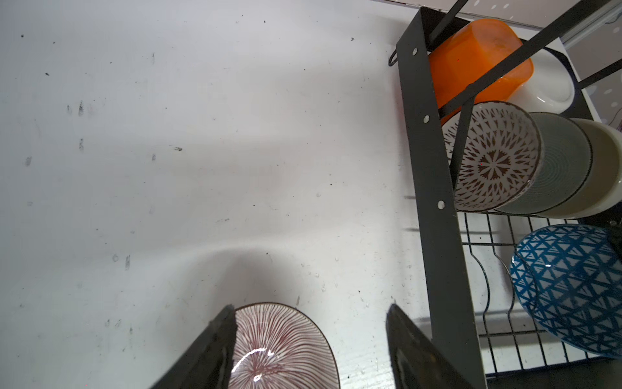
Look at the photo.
Q1. Going by the image alone, is the brown starburst bowl at <504, 149> on the right or the left of the brown-patterned bowl at <282, 353>?
Options: left | right
A1. right

Q2. The brown starburst bowl at <504, 149> won't move. To reach it, does the brown-patterned bowl at <282, 353> go up or down in the image?
Options: up | down
A2. up

